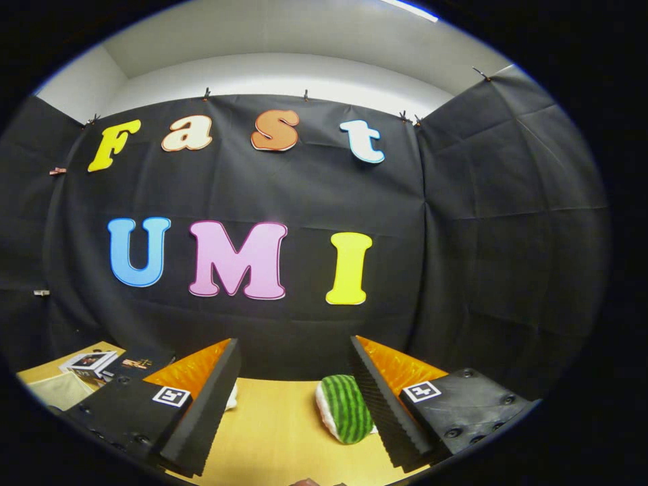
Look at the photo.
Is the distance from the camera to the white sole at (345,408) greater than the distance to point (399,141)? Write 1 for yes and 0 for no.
0
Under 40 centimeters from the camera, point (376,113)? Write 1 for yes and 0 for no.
0
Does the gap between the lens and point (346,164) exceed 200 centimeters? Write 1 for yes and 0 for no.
0
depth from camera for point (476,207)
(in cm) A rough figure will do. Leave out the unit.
71
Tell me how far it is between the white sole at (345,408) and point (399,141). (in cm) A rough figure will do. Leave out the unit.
124
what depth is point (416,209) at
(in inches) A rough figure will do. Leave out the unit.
38
